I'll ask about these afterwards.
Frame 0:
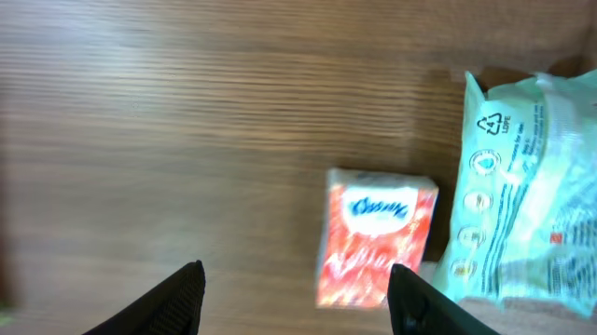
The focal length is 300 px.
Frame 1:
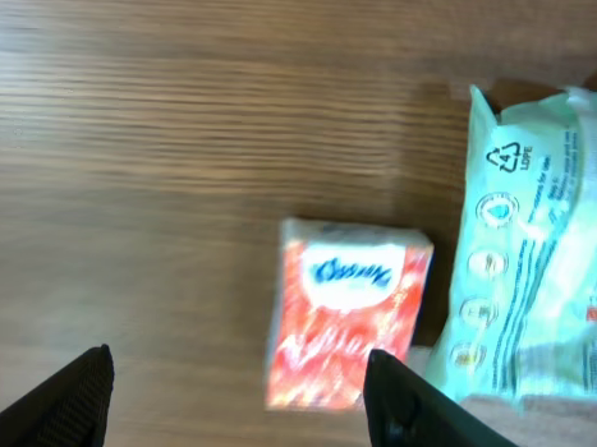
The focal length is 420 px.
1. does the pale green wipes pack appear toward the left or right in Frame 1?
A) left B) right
B)
